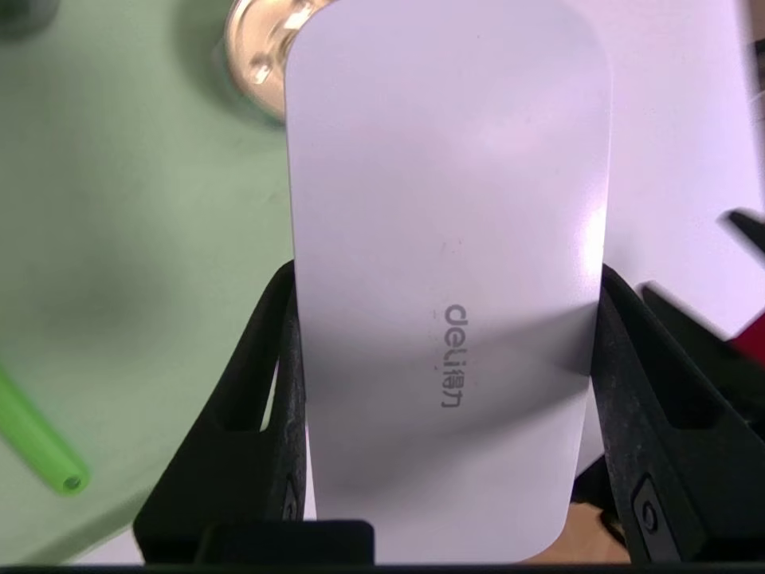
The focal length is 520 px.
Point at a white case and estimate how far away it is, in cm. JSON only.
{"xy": [445, 240], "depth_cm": 9.6}
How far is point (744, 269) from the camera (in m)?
0.524
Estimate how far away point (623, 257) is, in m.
0.421
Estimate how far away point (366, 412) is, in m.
0.106
